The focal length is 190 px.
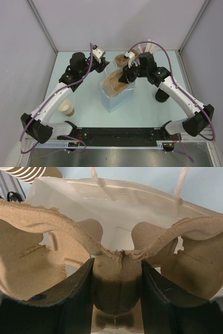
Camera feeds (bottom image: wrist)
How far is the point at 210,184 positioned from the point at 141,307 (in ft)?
1.187

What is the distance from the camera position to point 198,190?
38.5cm

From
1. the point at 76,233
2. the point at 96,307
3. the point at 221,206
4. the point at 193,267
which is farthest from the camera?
the point at 221,206

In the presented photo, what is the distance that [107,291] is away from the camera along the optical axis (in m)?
0.115

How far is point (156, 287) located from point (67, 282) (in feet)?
0.146

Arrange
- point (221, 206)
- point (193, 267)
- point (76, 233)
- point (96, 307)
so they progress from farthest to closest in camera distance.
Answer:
point (221, 206)
point (193, 267)
point (96, 307)
point (76, 233)

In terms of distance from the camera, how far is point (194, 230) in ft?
0.371

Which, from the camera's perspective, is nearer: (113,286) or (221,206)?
(113,286)

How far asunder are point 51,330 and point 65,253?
4.21 inches

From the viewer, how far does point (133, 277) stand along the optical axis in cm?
11.2

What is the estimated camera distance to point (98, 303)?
11.9 cm

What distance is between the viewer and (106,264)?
0.109 meters

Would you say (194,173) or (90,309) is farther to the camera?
(194,173)

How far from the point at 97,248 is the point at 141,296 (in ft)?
0.156

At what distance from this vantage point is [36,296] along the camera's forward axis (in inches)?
3.03

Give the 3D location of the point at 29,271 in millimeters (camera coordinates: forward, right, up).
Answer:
(159, -68, -17)

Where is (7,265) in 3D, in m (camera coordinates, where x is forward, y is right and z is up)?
(0.143, -0.078, -0.011)

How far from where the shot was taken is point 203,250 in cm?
14.2

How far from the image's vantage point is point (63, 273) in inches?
6.72

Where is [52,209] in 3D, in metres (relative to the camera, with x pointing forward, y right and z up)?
(0.101, -0.032, 0.022)

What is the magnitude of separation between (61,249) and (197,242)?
111 millimetres

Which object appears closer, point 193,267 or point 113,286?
point 113,286

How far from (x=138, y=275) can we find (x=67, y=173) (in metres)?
0.486
